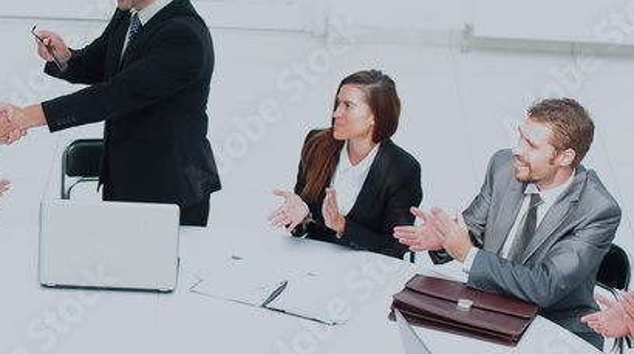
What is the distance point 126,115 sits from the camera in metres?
5.53

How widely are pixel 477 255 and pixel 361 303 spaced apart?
1.28 feet

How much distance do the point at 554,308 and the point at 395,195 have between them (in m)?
0.66

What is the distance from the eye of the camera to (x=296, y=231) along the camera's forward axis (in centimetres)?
534

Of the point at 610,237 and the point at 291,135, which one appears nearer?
the point at 610,237

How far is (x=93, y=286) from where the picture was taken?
480 cm

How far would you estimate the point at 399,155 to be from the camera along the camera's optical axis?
17.6 feet

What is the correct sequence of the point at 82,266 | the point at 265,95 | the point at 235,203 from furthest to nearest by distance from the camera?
the point at 265,95 → the point at 235,203 → the point at 82,266

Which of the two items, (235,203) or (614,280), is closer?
(614,280)

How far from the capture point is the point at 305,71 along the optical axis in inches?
368

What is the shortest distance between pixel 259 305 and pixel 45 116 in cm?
126

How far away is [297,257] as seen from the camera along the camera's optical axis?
5.18m

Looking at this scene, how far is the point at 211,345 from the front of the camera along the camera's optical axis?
451 centimetres

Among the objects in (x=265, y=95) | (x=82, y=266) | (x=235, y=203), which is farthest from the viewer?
(x=265, y=95)

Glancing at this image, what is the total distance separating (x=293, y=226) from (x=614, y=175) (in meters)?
3.21

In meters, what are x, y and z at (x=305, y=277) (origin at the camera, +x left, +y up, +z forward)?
(0.04, -0.32, 4.98)

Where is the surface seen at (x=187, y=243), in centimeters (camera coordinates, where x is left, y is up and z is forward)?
(43, -22, 527)

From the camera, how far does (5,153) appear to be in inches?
308

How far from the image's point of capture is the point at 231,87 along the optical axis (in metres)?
8.98

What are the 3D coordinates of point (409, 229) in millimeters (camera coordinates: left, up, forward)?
(-294, -170, 5088)

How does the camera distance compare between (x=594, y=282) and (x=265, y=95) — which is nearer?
(x=594, y=282)

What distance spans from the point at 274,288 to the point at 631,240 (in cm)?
287

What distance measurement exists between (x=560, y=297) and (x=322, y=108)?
3.95 m
